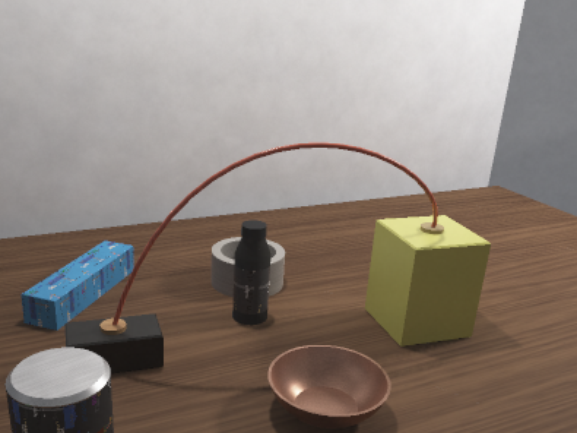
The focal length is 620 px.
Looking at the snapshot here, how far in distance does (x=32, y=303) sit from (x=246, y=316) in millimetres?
248

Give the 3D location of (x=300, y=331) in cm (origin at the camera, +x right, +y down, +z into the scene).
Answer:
(1.4, 13.9, 74.6)

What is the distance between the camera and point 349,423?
0.551 metres

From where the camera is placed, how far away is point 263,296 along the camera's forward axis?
745mm

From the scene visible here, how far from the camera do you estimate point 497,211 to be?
1237 millimetres

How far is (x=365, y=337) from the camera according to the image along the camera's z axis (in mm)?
743

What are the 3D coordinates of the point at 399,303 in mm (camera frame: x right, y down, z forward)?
(129, 102, 723)

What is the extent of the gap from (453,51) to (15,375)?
1090 mm

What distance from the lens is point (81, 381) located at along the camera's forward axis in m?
0.441

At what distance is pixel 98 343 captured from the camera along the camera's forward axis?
0.618 meters

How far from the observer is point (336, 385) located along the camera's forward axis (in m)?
0.634

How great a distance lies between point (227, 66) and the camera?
1071 millimetres

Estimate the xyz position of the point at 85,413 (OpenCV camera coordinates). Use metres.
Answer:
(-0.145, 0.140, 0.432)

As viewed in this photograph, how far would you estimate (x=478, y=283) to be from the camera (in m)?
0.732
